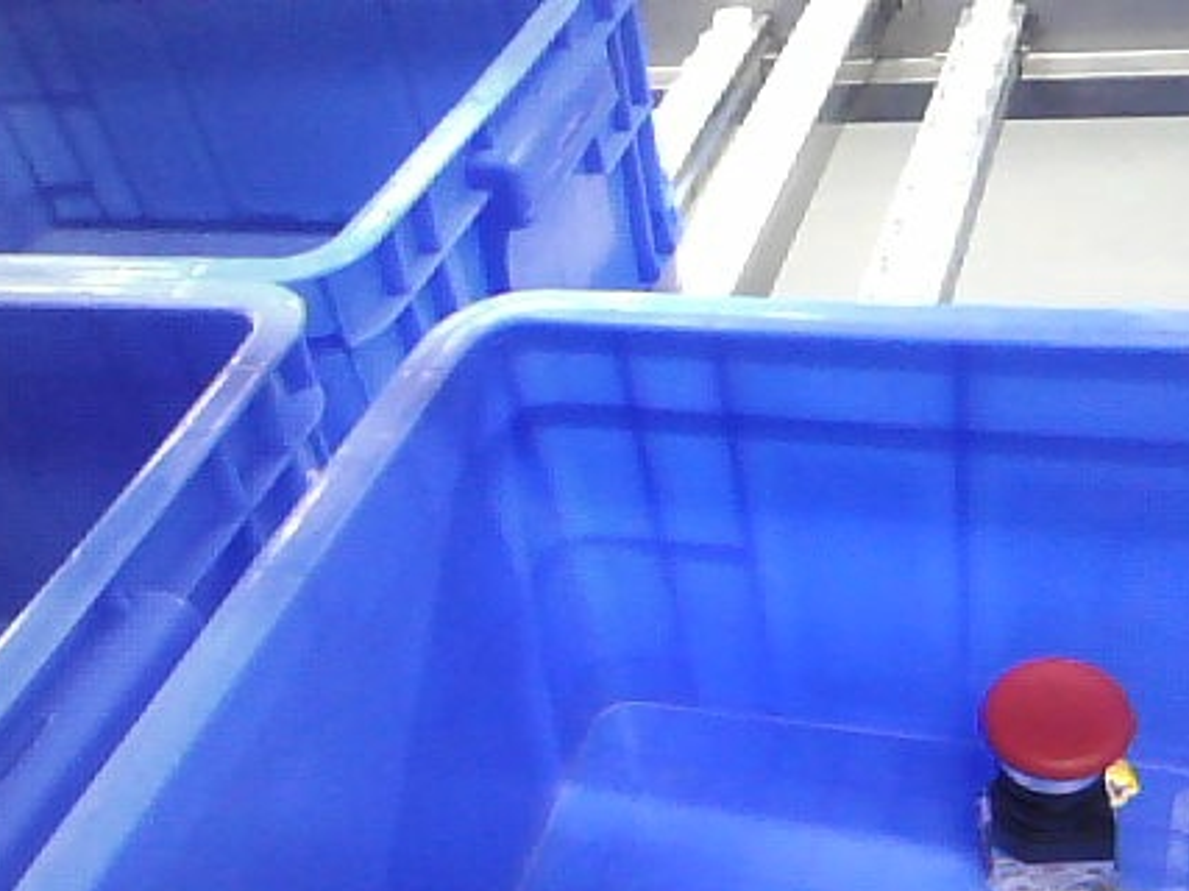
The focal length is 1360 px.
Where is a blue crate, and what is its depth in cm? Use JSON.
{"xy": [580, 716], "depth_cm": 45.3}
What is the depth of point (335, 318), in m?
0.410
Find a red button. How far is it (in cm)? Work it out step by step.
Position in the image: (1056, 716)
Endpoints: (981, 718), (1134, 718)
Size in the image = 1134 - 981 = 153 px
Physical size ≈ 3.7 cm
Depth = focal length * physical size / size in the image = 1360 * 3.7 / 153 = 32.9 cm
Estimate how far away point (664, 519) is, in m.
0.402
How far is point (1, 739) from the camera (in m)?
0.289
